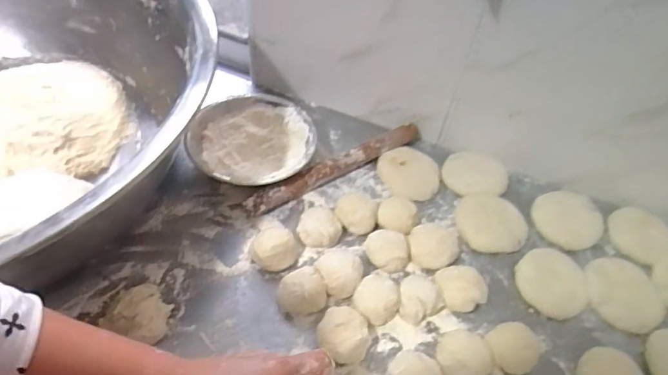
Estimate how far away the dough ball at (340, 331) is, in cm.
52.1
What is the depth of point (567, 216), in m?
0.647
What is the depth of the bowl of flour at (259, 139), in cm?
67.2
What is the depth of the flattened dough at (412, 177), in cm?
69.3
